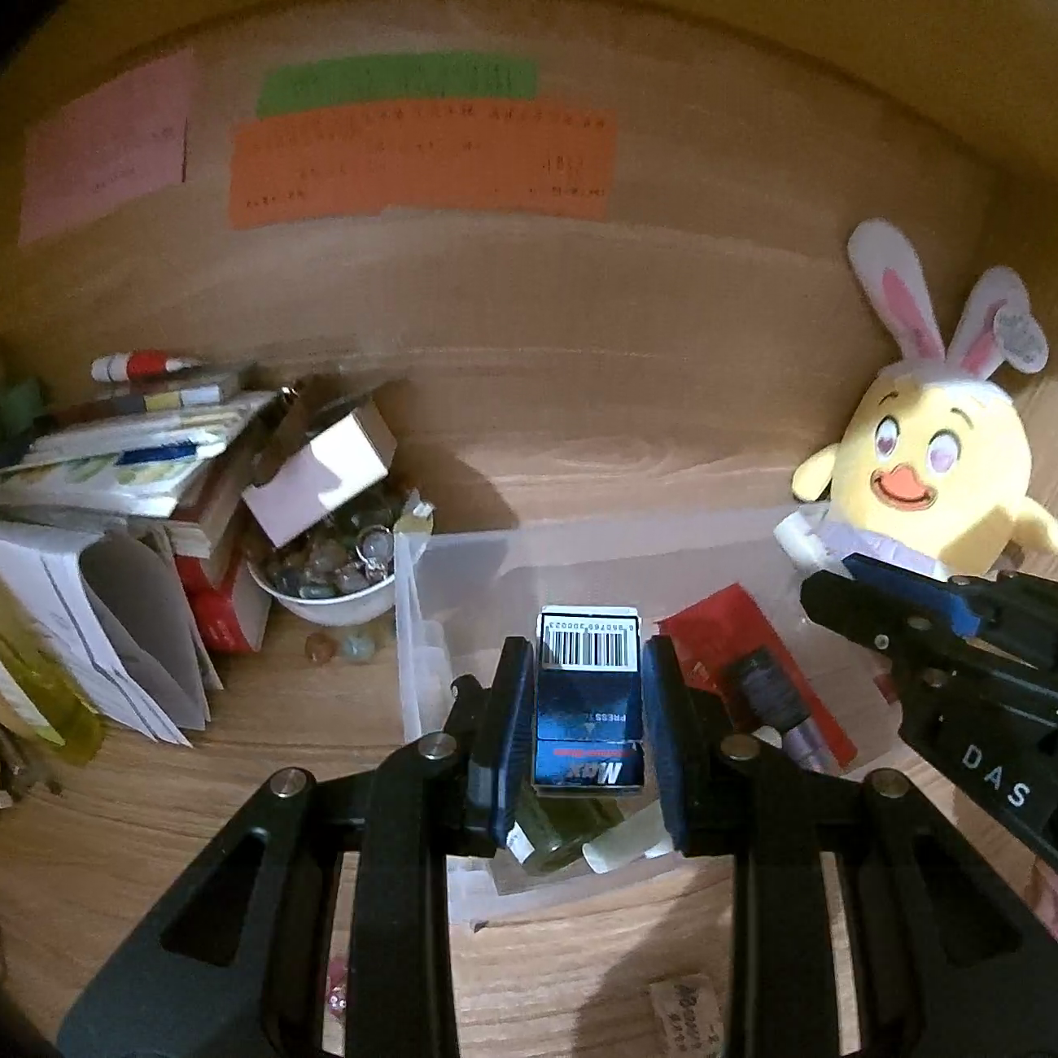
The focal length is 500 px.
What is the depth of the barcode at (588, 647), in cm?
13.6
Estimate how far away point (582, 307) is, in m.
0.27
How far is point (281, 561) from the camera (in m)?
0.22
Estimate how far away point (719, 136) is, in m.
0.21
